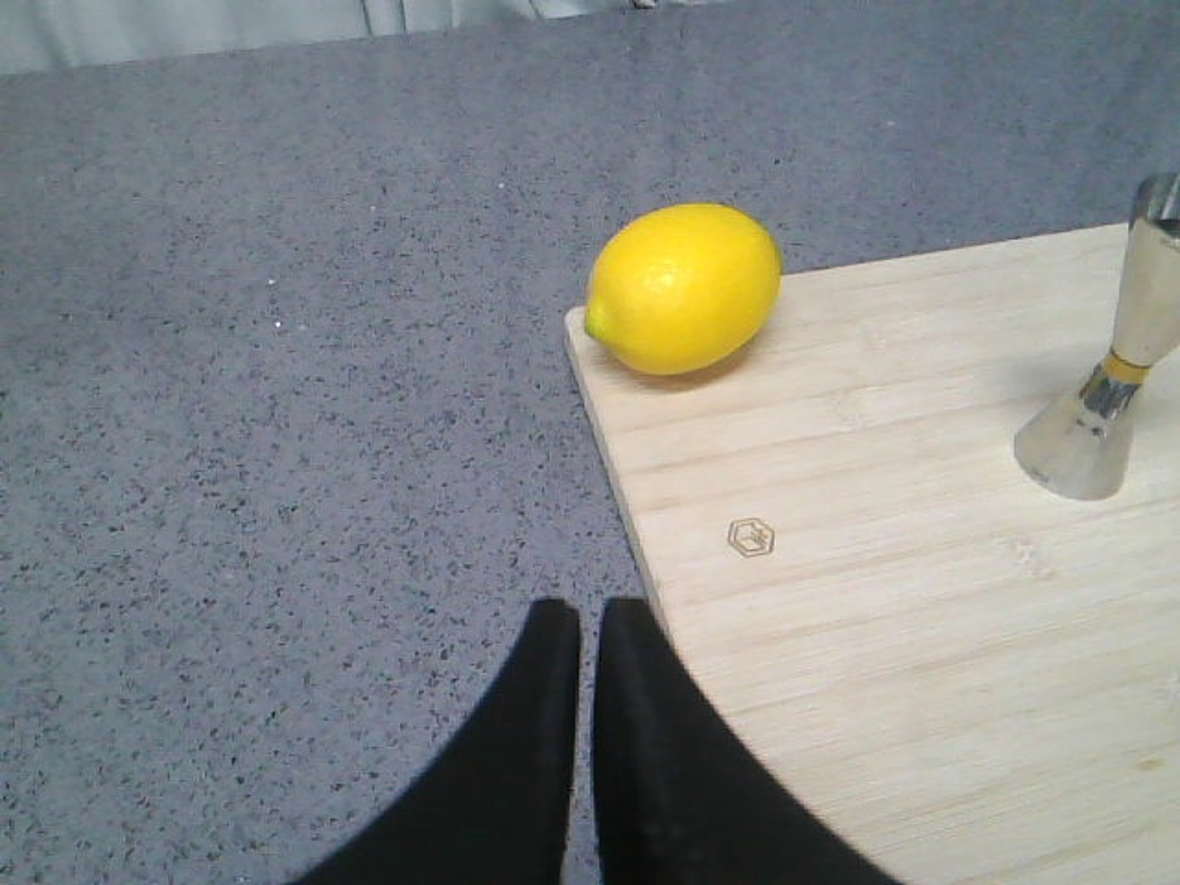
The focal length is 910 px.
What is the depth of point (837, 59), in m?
0.623
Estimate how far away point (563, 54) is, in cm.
62.3
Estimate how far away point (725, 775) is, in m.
0.074
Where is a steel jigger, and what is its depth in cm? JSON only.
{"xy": [1075, 447], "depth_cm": 34.3}
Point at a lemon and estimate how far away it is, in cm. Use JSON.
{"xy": [683, 290], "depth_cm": 34.4}
